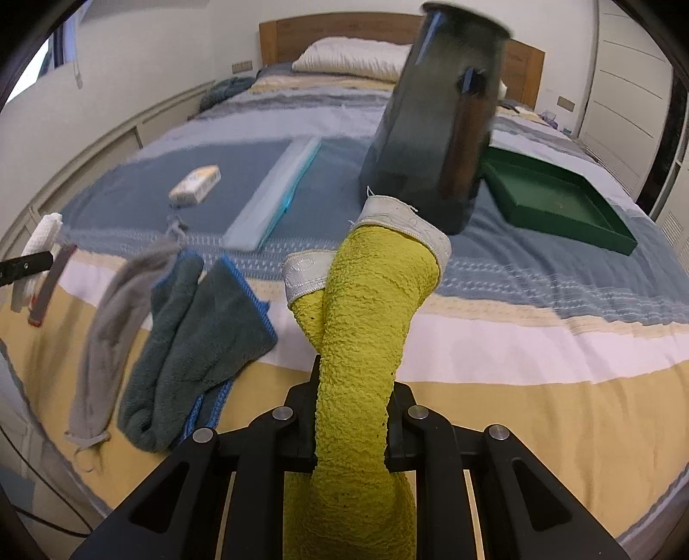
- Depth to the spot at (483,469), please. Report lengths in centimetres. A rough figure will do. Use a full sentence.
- The distance from the camera to the spot at (483,469) is 6 cm.
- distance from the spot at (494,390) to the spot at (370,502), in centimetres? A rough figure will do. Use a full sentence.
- The spot at (494,390) and the spot at (370,502) are 13 cm apart.
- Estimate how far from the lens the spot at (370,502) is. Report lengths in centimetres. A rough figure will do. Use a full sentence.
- Measured from the camera, the spot at (370,502) is 6 cm away.
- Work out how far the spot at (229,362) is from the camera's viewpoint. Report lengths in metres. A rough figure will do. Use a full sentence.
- Relative to the camera, the spot at (229,362) sits at a depth of 0.15 m.
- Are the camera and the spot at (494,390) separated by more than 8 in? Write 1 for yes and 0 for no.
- 0
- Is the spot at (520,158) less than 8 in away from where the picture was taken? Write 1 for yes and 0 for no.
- 0
